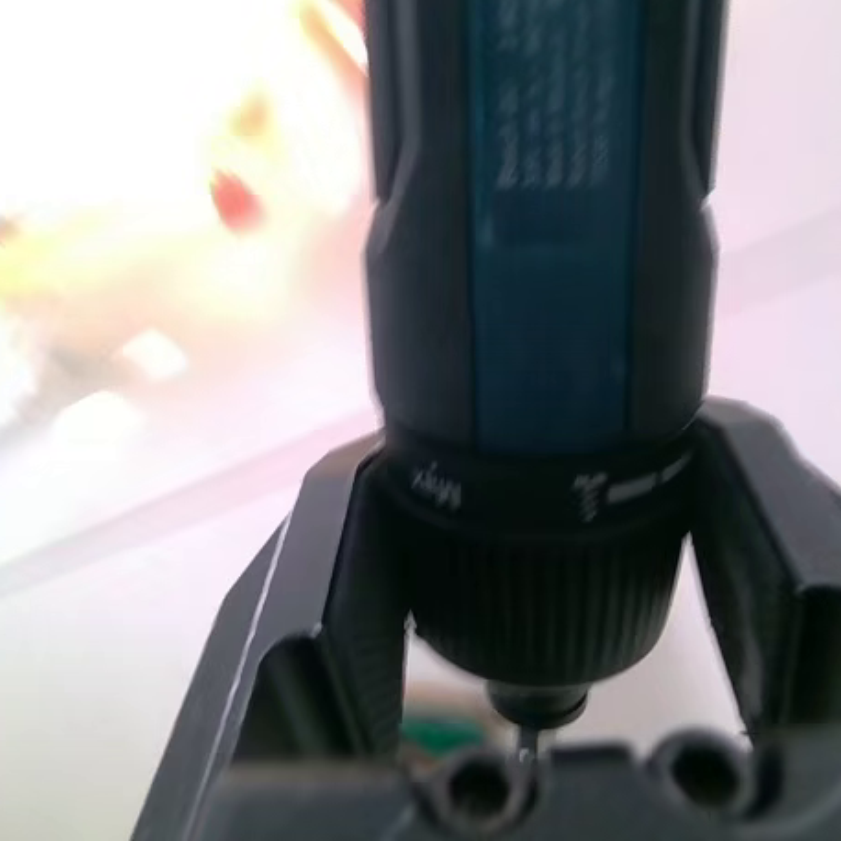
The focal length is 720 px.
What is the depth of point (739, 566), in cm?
7.0
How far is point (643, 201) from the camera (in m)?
0.062
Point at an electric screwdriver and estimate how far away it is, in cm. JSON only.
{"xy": [542, 248], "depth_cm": 6.2}
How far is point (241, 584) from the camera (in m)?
0.068
